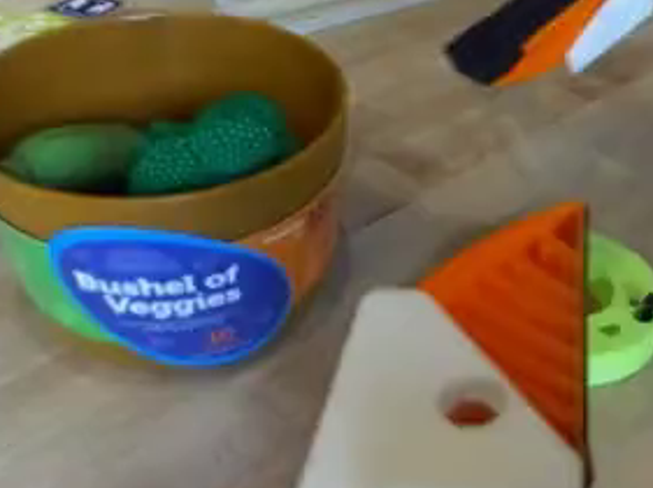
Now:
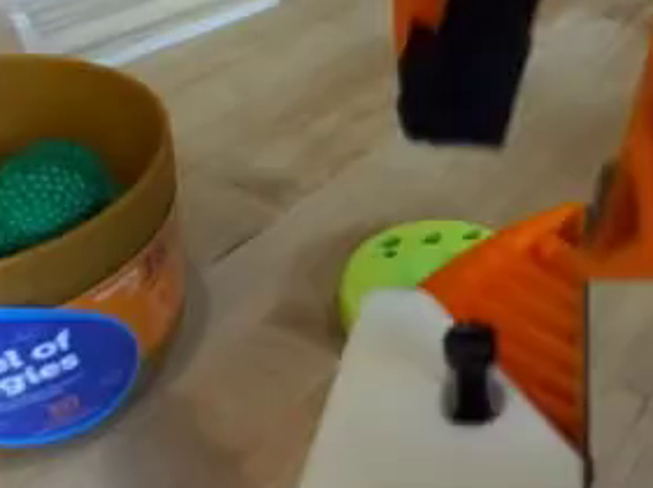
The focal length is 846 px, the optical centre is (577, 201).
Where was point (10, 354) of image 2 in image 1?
[187, 279]
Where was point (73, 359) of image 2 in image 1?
[236, 292]
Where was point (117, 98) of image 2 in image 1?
[304, 64]
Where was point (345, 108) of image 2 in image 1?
[491, 102]
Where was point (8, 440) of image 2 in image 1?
[170, 357]
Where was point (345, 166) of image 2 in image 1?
[487, 155]
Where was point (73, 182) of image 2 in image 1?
[261, 133]
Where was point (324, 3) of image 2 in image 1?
[483, 1]
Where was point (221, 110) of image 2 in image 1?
[381, 89]
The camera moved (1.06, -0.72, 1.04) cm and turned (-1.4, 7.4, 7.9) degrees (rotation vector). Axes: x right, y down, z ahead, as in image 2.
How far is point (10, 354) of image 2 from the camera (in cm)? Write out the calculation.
Match in image 1: (187, 279)
Lens distortion: small
Without the rotation = (187, 279) rotated by (1.4, -7.4, -7.9) degrees = (62, 327)
Shift in x = 62 - 10 = 52 px
Pixels from centre = 62 - 577 = -515 px
Depth = (focal length * move right - pixels from centre * move ahead) / shift = (846 * 1.06 - (-515) * 1.04) / 52 = (896.76 - (-535.6)) / 52 = 1432.36 / 52 = 27.5 cm
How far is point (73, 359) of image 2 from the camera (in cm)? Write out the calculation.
Match in image 1: (236, 292)
Lens distortion: small
Without the rotation = (236, 292) rotated by (1.4, -7.4, -7.9) degrees = (119, 333)
Shift in x = 119 - 73 = 46 px
Pixels from centre = 119 - 577 = -458 px
Depth = (focal length * move right - pixels from centre * move ahead) / shift = (846 * 1.06 - (-458) * 1.04) / 46 = (896.76 - (-476.32)) / 46 = 1373.08 / 46 = 29.8 cm
